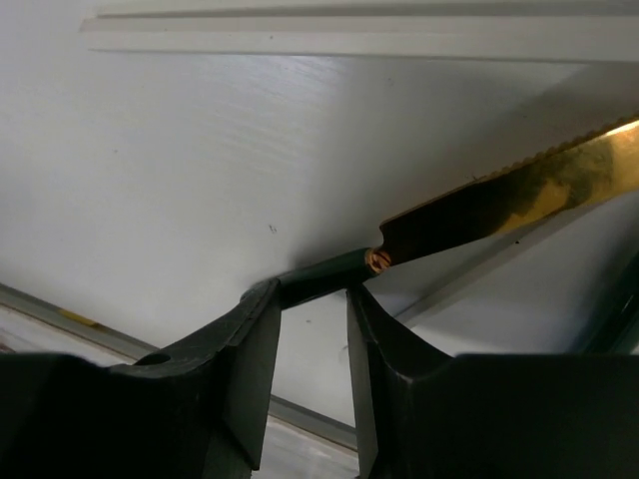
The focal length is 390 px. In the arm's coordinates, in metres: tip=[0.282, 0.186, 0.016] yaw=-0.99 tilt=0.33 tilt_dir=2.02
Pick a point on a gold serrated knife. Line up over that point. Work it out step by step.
Gold serrated knife: pixel (509, 195)
Where the gripper would land: (312, 286)
Offset right in the image ≈ 0.052 m
Offset up in the image ≈ 0.061 m
Image right, in the arm's axes = (cos(yaw), sin(yaw)) = (cos(-0.99), sin(-0.99)) = (0.549, -0.836)
Image up, in the arm's axes = (-sin(yaw), cos(yaw)) = (0.836, 0.549)
Move = offset right * image right + offset up * image up = 0.052 * (0.549, -0.836) + 0.061 * (0.836, 0.549) = (0.080, -0.010) m
New position = tip + move = (0.282, 0.186) + (0.080, -0.010) = (0.362, 0.176) m
Distance to move = sqrt(0.080^2 + (-0.010)^2) = 0.081 m
Lined up to begin with (within 0.02 m)? 0.081 >= 0.02, so no
